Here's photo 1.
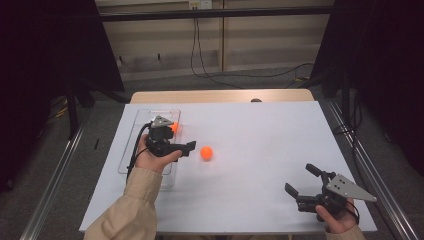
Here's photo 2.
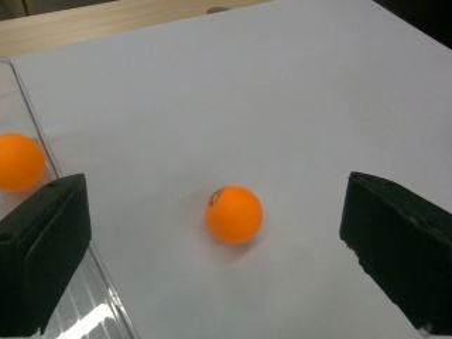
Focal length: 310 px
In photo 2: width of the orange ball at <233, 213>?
3.9 cm

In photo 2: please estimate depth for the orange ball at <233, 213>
19.8 cm

